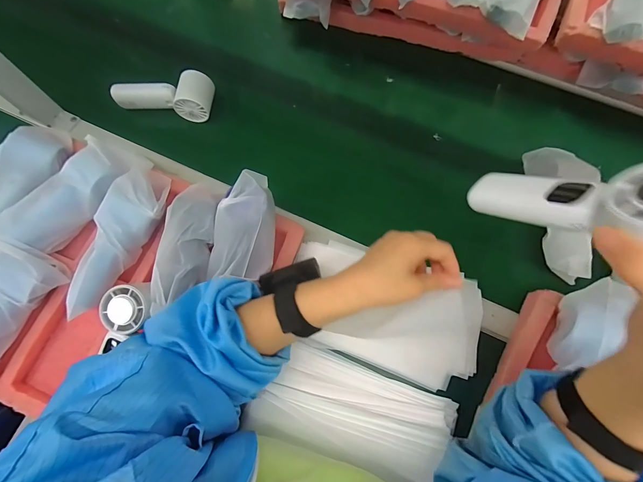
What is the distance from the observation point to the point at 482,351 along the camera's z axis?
0.404m

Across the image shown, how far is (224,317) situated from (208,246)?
0.462ft

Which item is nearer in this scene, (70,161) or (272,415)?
(272,415)

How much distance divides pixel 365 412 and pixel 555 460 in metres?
0.181

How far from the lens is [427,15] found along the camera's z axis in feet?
1.593

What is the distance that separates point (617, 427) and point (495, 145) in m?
0.539

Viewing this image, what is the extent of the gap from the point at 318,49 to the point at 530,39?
334 millimetres

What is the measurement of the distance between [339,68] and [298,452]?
0.603 m

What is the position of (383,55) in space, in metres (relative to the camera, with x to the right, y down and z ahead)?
(0.115, -0.345, 0.591)

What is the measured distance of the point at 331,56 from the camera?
583 millimetres

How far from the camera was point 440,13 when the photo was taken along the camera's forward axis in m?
0.477

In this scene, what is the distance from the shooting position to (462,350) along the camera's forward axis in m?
0.403

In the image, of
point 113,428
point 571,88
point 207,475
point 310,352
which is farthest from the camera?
point 571,88

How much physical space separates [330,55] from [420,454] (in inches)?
24.87

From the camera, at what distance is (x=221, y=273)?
0.375 metres

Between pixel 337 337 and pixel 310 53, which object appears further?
pixel 310 53

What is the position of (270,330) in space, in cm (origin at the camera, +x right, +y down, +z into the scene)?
(-5.5, 9.6, 33.0)

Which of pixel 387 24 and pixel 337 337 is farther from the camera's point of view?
pixel 387 24

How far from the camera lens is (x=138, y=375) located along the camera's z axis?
0.244m

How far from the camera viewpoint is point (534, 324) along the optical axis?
1.290 feet

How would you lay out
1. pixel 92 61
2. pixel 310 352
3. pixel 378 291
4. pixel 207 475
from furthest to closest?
pixel 92 61
pixel 310 352
pixel 378 291
pixel 207 475

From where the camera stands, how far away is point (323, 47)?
0.577 m

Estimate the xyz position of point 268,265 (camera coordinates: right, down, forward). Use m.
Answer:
(-0.067, 0.032, 0.392)
